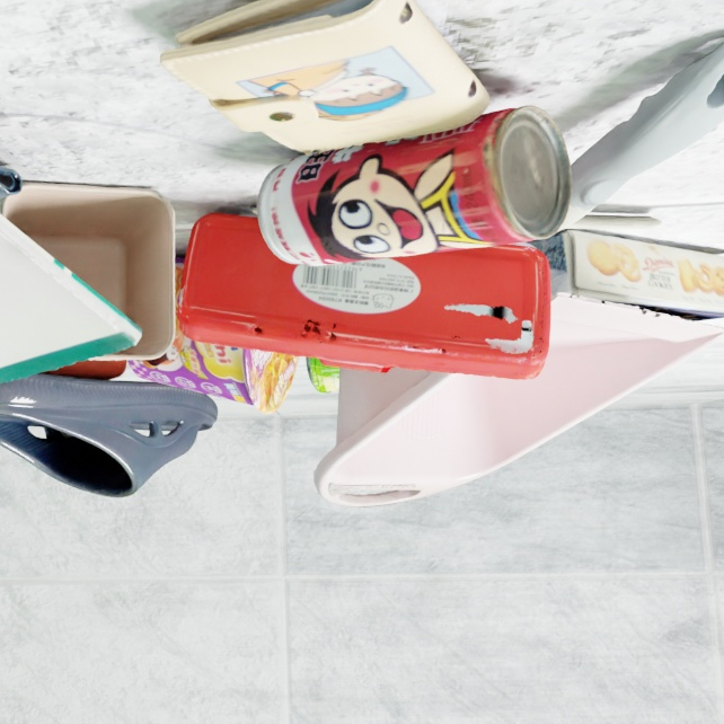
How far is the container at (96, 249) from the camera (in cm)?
58.0
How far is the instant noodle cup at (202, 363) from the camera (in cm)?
69.7
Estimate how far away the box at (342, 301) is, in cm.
59.3
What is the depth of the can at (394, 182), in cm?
45.0
